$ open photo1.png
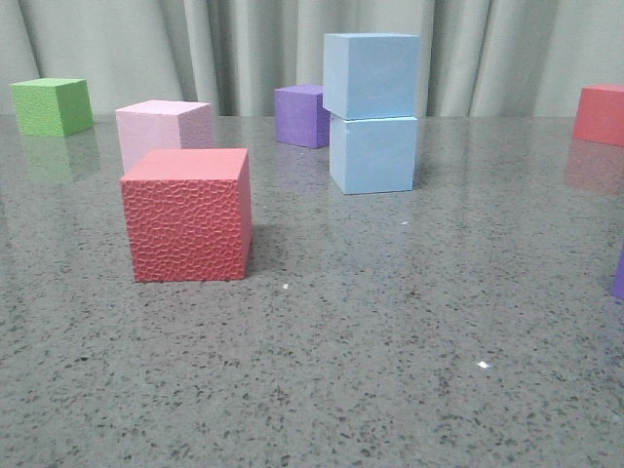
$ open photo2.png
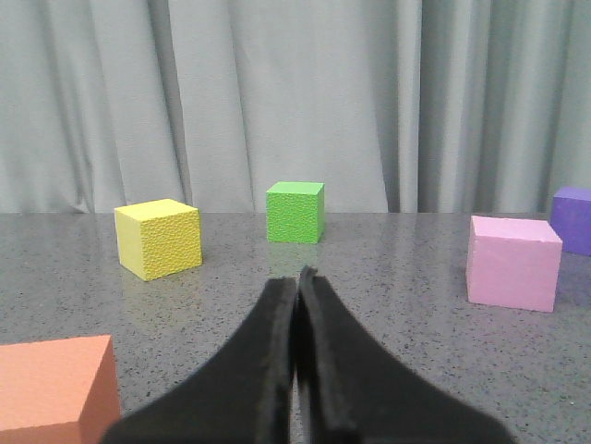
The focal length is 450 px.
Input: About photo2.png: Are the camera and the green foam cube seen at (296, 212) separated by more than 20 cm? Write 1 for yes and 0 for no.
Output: 1
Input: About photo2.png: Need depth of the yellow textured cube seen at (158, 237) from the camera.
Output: About 42.7 cm.
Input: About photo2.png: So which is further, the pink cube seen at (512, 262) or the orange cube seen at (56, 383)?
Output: The pink cube.
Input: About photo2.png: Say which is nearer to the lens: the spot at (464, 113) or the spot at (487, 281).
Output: The spot at (487, 281).
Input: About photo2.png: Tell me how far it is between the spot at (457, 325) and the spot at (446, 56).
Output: About 41.3 cm.
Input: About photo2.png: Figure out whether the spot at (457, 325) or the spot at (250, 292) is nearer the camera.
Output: The spot at (457, 325).
